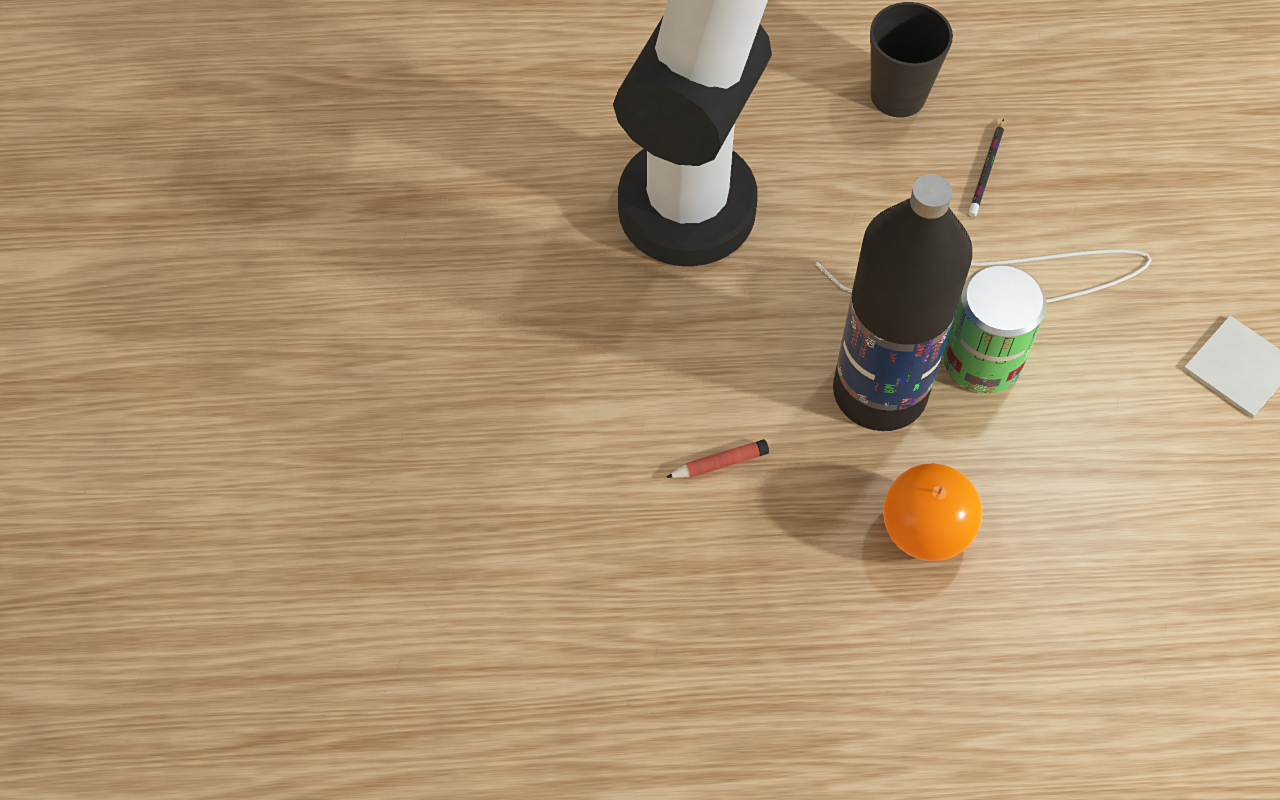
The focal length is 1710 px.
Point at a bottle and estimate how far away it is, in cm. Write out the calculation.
Location: (902, 308)
Endpoints: (853, 286), (953, 317)
Span in the image = √((953 − 853)² + (317 − 286)²) = 105 px
Actual span ≈ 8.5 cm
Distance from the camera = focal length × actual span ÷ span in the image = 1710 × 8.5 ÷ 105 = 138.4 cm
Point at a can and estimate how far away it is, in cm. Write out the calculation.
Location: (994, 328)
Endpoints: (974, 391), (1015, 267)
Span in the image = √((1015 − 974)² + (391 − 267)²) = 131 px
Actual span ≈ 12.3 cm
Distance from the camera = focal length × actual span ÷ span in the image = 1710 × 12.3 ÷ 131 = 160.6 cm
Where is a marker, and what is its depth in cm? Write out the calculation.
Location: (722, 460)
Endpoints: (667, 476), (767, 445)
Span in the image = √((767 − 667)² + (476 − 445)²) = 105 px
Actual span ≈ 9.4 cm
Distance from the camera = focal length × actual span ÷ span in the image = 1710 × 9.4 ÷ 105 = 153.1 cm
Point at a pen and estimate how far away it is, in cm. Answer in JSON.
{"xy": [986, 170], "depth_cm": 168.2}
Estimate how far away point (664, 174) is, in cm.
156.2
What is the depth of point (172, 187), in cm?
167.9
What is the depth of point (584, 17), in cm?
178.4
